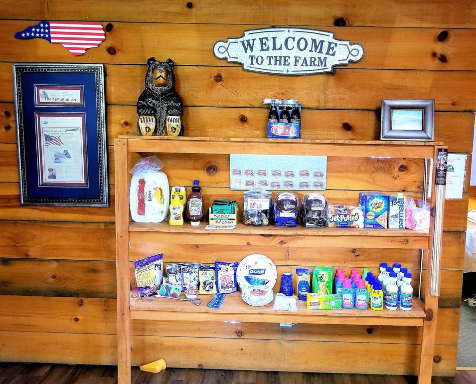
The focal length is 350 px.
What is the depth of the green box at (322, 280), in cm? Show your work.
Endpoints: (322, 266), (322, 293)
Physical size ≈ 15.5 cm
Size in the image = 293 - 266 = 27 px
Distance from the camera = focal length · physical size / size in the image = 350 · 15.5 / 27 = 200.9 cm
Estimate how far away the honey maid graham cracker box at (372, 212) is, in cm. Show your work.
Endpoints: (374, 193), (374, 228)
Physical size ≈ 19.2 cm
Size in the image = 228 - 193 = 35 px
Distance from the camera = focal length · physical size / size in the image = 350 · 19.2 / 35 = 192.0 cm
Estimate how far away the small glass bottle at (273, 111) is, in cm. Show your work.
Endpoints: (273, 99), (273, 123)
Physical size ≈ 12.5 cm
Size in the image = 123 - 99 = 24 px
Distance from the camera = focal length · physical size / size in the image = 350 · 12.5 / 24 = 182.3 cm
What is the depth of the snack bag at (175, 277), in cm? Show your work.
Endpoints: (179, 263), (181, 290)
Physical size ≈ 15.1 cm
Size in the image = √((181 - 179)² + (290 - 263)²) = 27 px
Distance from the camera = focal length · physical size / size in the image = 350 · 15.1 / 27 = 195.7 cm
